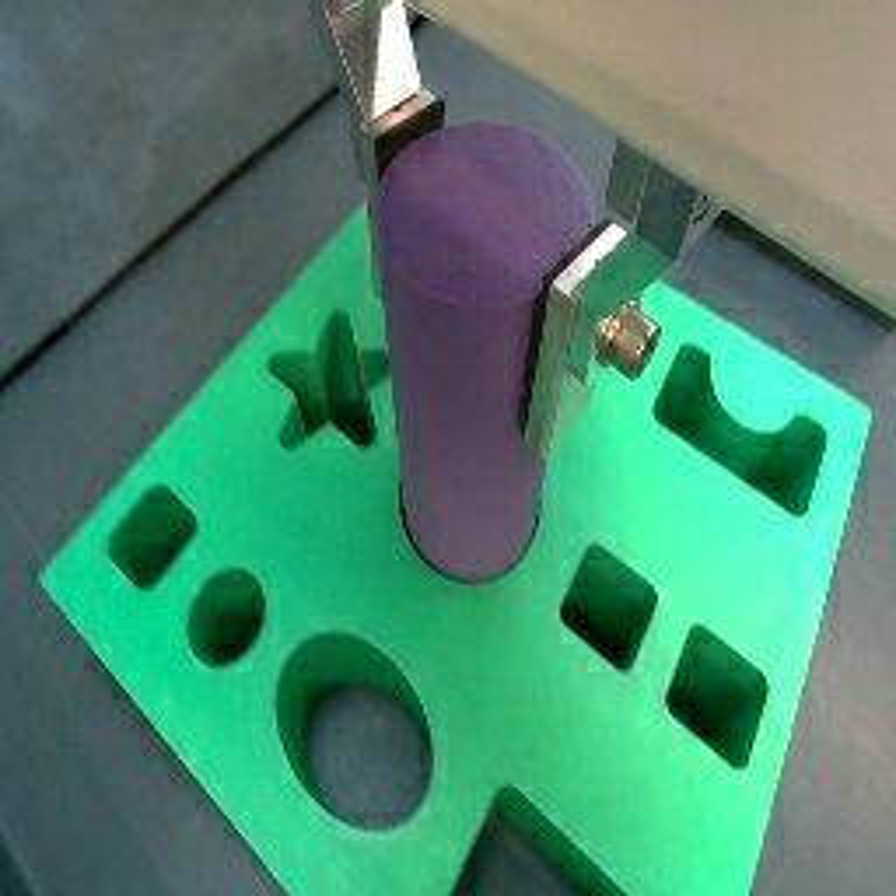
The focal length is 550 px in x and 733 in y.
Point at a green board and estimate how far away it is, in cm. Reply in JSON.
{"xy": [628, 694], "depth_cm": 17.1}
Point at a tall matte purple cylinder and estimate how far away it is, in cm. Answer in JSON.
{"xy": [470, 222], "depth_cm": 11.8}
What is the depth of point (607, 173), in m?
0.351
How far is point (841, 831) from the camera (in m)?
0.199
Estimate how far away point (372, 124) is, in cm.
12.9
